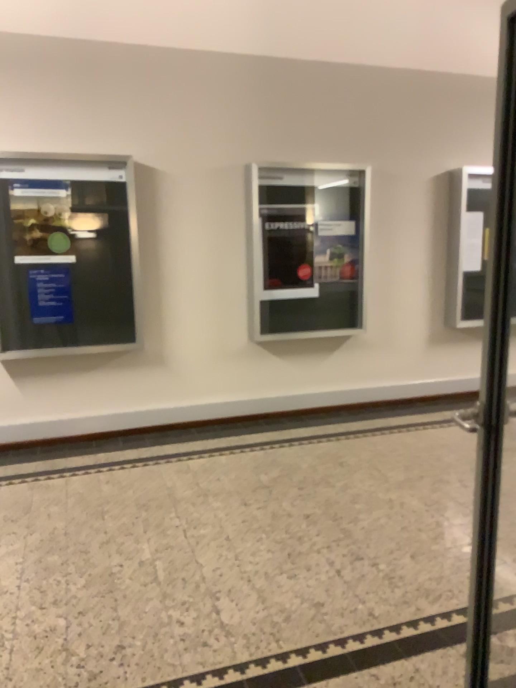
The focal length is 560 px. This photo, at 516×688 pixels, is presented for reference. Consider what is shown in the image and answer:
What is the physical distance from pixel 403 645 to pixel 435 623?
0.20m

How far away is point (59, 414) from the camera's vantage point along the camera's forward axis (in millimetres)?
4398

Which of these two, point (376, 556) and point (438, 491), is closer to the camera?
point (376, 556)

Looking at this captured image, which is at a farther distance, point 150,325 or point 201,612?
point 150,325

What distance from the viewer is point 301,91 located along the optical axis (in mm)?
4770

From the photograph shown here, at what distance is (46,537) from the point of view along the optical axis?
116 inches

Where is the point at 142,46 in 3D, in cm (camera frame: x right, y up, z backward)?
(-88, 224, -431)

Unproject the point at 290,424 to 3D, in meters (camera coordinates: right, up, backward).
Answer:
(0.29, -0.76, -4.82)

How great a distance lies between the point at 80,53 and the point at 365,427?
3665mm

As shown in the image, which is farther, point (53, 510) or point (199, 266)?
point (199, 266)

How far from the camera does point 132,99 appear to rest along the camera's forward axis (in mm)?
4332

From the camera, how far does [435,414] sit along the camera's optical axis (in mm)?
4930

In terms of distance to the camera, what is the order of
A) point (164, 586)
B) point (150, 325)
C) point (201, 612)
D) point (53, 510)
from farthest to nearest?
point (150, 325) → point (53, 510) → point (164, 586) → point (201, 612)

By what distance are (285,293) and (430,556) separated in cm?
265

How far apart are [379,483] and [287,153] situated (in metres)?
2.83

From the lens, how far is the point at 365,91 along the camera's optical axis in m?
4.95

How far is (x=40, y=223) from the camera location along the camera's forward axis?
4.18m

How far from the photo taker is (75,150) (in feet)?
14.0

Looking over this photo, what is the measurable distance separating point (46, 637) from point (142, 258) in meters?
2.95

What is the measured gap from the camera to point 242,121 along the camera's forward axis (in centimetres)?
463

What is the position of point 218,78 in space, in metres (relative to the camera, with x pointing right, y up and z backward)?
(-0.32, 2.09, -4.53)

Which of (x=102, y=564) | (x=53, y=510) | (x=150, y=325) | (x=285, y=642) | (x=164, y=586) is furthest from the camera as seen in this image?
(x=150, y=325)

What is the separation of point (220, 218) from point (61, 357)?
172cm
